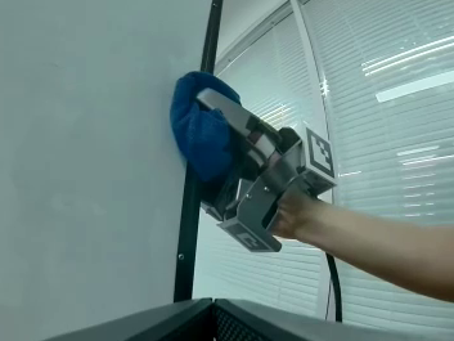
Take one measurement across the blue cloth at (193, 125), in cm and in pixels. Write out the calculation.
Physical span: about 5.9 cm
Opposite edges: (171, 122), (229, 130)
Span in the image = sqrt((229 - 171)^2 + (130 - 122)^2) = 59 px
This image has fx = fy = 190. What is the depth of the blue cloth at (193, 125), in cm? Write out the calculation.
Depth = focal length * physical span / span in the image = 190 * 5.9 / 59 = 19.0 cm
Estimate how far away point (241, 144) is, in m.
0.200
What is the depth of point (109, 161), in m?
0.161
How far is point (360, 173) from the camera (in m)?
0.470
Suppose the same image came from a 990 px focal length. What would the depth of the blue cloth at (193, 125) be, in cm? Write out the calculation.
Depth = focal length * physical span / span in the image = 990 * 5.9 / 59 = 99.0 cm
